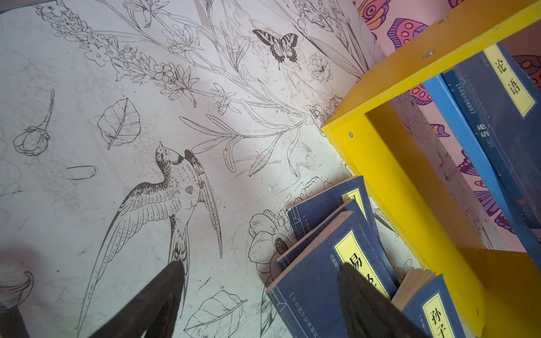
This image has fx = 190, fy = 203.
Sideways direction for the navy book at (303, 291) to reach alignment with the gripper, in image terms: left.
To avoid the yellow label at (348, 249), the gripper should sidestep left.
